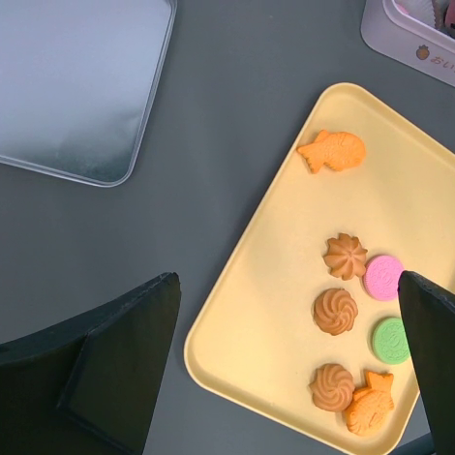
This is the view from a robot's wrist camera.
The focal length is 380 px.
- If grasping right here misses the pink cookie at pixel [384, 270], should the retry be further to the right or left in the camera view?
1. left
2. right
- 2
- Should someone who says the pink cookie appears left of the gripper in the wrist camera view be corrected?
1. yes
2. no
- 1
